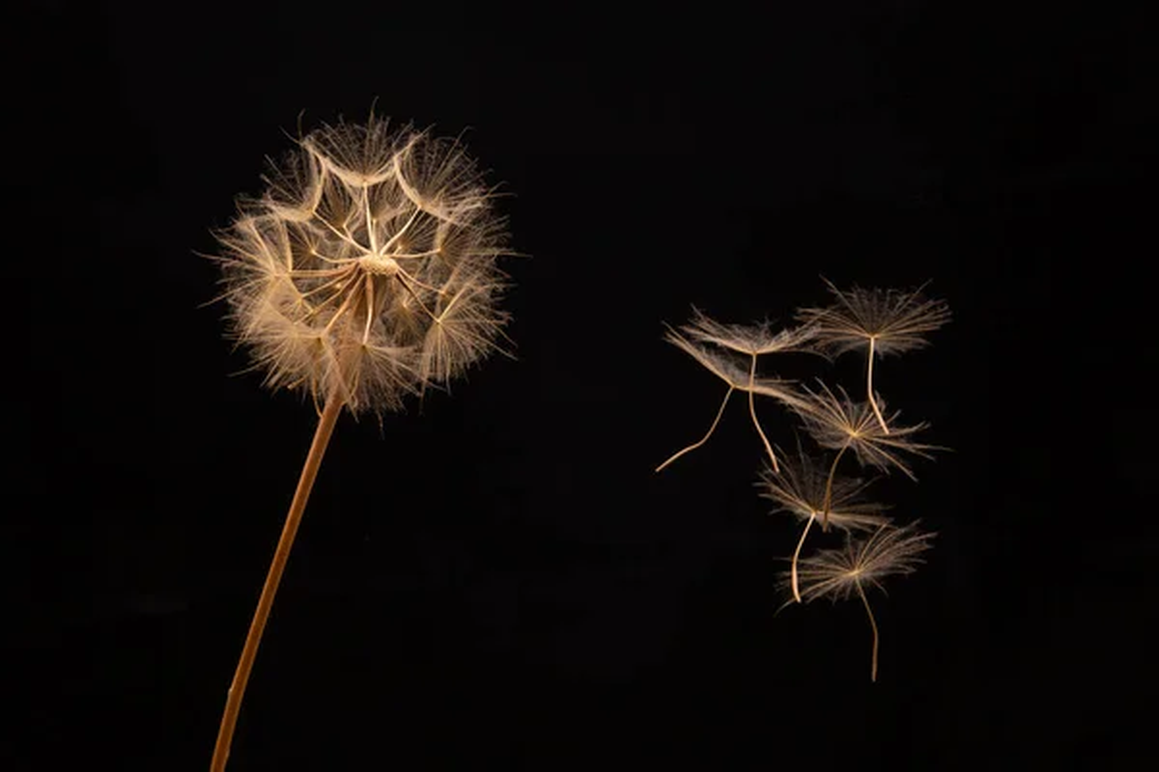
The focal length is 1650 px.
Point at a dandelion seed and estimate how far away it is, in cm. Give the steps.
Location: (862, 568)
Endpoints: (791, 601), (932, 533)
Size in pixels = sqrt((932 - 791)^2 + (601 - 533)^2) = 157 px
Physical size ≈ 3.2 cm
Distance = focal length * physical size / size in pixels = 1650 * 3.2 / 157 = 33.6 cm
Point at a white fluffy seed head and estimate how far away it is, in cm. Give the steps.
Location: (366, 265)
Endpoints: (257, 365), (474, 165)
Size in pixels = sqrt((474 - 257)^2 + (365 - 165)^2) = 295 px
Physical size ≈ 5.8 cm
Distance = focal length * physical size / size in pixels = 1650 * 5.8 / 295 = 32.4 cm
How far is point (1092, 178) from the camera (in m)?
0.360
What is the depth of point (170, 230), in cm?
35.9
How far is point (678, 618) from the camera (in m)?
0.372
